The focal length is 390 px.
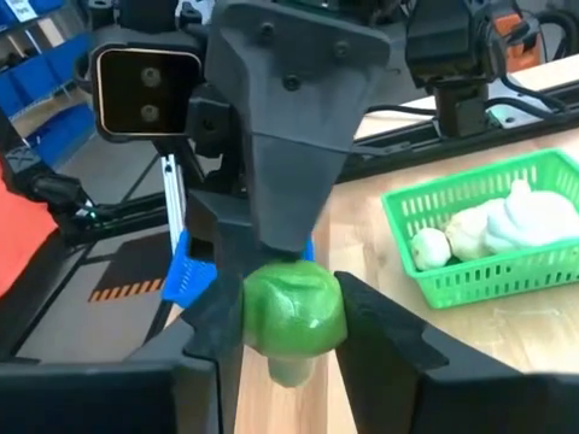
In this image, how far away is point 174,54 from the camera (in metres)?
0.158

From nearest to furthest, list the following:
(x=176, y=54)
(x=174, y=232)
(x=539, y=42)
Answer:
(x=176, y=54) → (x=174, y=232) → (x=539, y=42)

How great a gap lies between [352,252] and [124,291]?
1.822 metres

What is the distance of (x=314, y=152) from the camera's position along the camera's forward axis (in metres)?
0.116

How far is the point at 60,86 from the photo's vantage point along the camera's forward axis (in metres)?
3.317

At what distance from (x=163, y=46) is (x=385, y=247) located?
309 mm

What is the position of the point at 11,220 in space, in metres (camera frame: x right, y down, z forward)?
(-1.549, 0.016, 2.039)

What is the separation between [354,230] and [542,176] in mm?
179

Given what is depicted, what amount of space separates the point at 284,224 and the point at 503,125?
448 mm

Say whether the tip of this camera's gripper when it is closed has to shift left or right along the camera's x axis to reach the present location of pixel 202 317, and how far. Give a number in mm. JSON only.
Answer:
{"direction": "left", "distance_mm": 18}

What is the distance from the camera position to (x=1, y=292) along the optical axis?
73.74 inches

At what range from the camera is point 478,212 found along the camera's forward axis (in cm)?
32.5

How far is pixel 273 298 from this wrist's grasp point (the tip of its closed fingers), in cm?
2.1

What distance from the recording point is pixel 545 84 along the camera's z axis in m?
0.539

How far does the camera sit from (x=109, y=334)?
1.725m

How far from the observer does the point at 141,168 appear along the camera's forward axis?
2847mm

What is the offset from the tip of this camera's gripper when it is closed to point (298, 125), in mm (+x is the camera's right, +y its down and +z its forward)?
(1, -47, 10)

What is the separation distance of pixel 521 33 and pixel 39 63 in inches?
135.92

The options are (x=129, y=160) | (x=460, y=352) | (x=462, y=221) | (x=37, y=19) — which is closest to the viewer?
(x=460, y=352)

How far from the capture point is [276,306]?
8.8 centimetres

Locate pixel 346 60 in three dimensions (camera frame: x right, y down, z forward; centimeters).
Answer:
(1.8, -5.0, 12.6)

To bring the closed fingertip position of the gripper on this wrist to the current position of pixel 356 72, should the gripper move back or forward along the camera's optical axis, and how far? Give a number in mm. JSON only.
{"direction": "forward", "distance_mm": 19}

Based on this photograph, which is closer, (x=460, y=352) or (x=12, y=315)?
(x=460, y=352)

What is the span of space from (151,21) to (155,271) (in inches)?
77.92

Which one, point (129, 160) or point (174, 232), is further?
point (129, 160)

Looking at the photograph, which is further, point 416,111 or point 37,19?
point 37,19

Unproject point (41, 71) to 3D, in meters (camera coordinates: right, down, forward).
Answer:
(-2.115, -1.242, 3.145)
